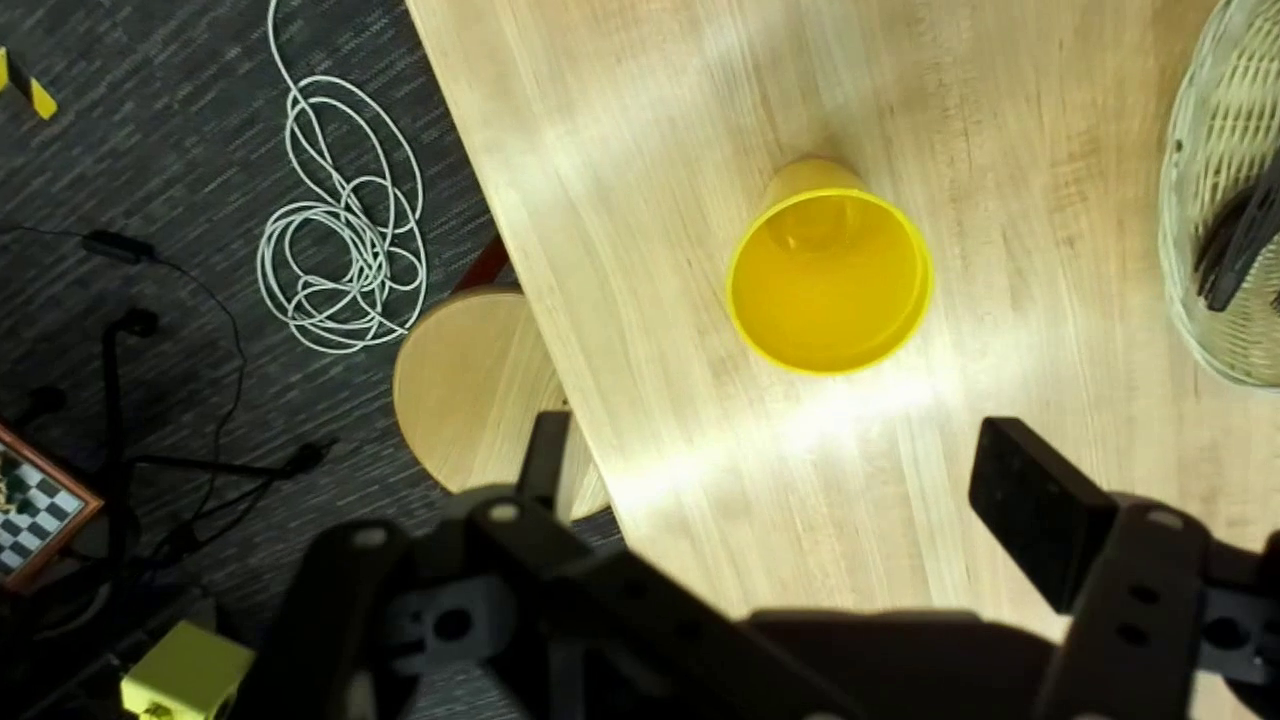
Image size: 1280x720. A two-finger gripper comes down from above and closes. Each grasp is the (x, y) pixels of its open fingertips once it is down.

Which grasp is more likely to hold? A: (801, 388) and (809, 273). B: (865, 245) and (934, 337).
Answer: A

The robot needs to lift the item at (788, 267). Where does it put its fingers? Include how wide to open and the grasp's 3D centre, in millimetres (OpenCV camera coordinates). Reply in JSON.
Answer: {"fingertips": [[825, 217], [838, 143]], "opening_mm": 32, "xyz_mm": [83, -78, 320]}

